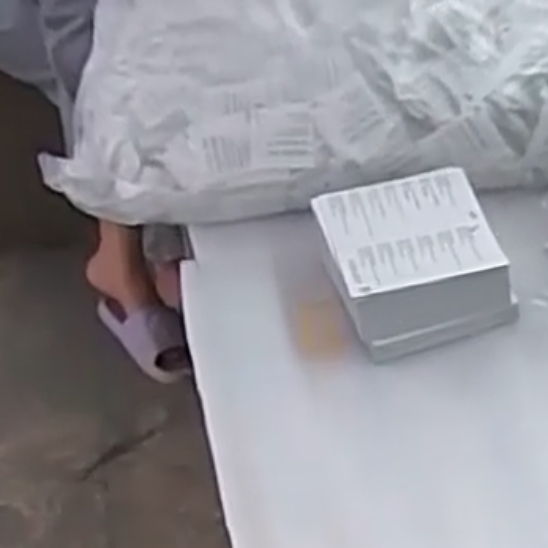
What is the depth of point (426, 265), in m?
0.598
